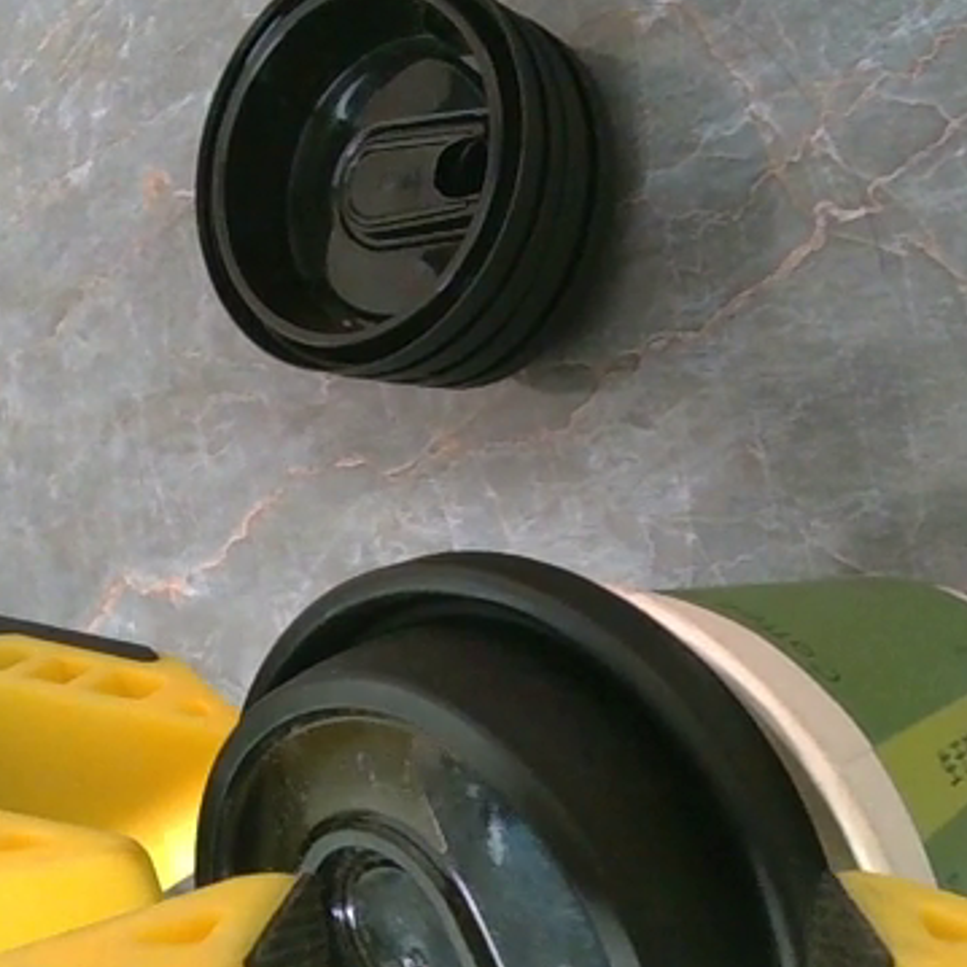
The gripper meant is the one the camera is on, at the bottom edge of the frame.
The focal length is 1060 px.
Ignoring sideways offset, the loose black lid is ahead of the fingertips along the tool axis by 17.9cm.
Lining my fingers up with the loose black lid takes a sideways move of 3.8cm to the left.
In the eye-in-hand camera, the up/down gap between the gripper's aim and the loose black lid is 4.0cm up.
